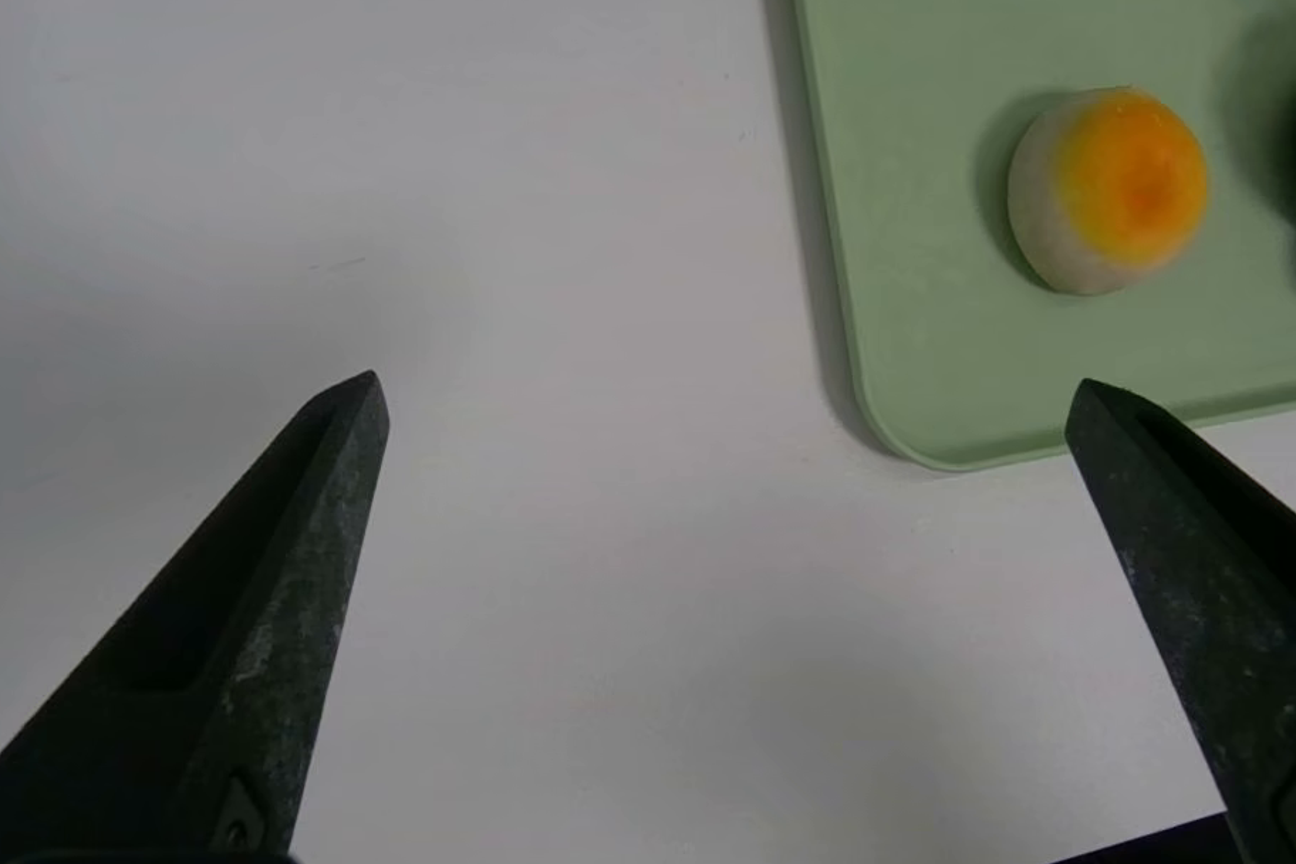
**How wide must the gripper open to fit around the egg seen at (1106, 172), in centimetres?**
6.3 cm

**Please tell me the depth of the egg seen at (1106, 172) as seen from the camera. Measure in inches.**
11.0 in

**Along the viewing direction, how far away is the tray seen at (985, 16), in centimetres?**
30.7 cm

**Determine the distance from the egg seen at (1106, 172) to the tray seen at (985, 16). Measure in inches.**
2.8 in

